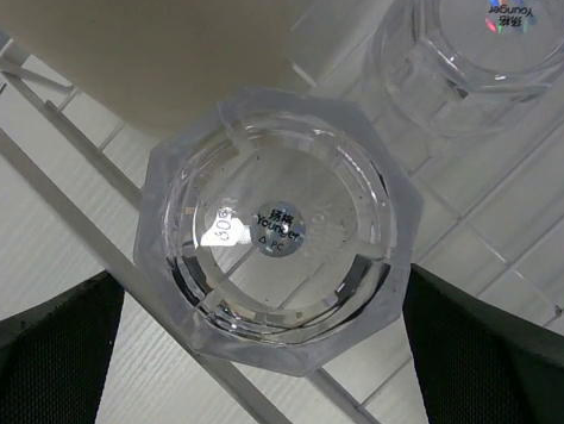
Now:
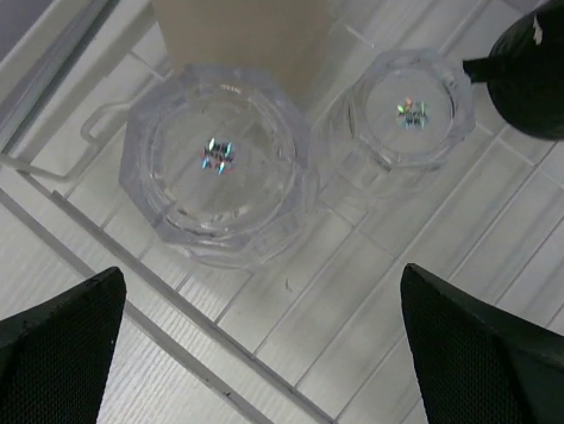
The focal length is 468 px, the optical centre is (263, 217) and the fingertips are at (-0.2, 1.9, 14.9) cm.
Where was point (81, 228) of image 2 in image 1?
[74, 149]
